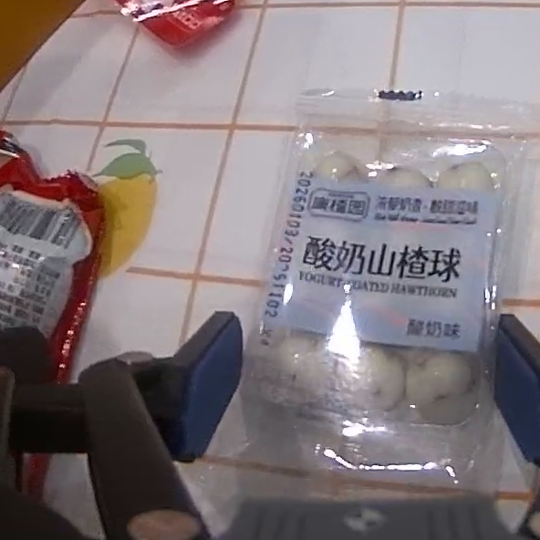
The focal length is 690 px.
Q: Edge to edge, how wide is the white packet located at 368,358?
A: 5.3 cm
